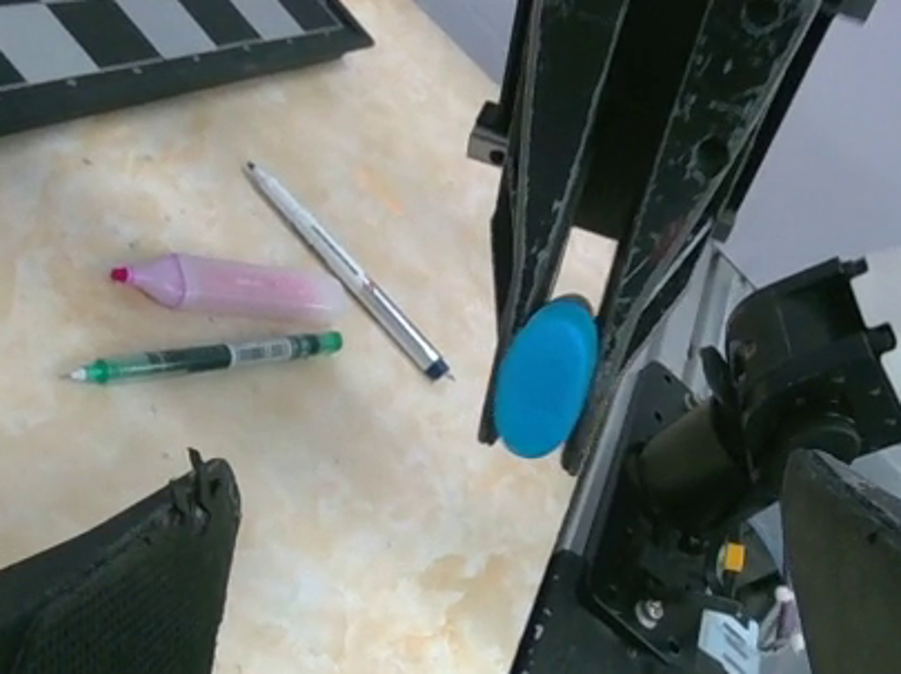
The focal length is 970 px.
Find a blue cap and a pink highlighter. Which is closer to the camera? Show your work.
Blue cap: at (543, 379), depth: about 19.6 cm
Pink highlighter: at (190, 283), depth: about 36.6 cm
Comparison: 19.6 < 36.6
Closer: blue cap
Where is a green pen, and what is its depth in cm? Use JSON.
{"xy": [214, 357], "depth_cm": 36.2}
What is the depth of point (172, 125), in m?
0.429
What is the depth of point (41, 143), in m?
0.372
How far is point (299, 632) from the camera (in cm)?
33.1
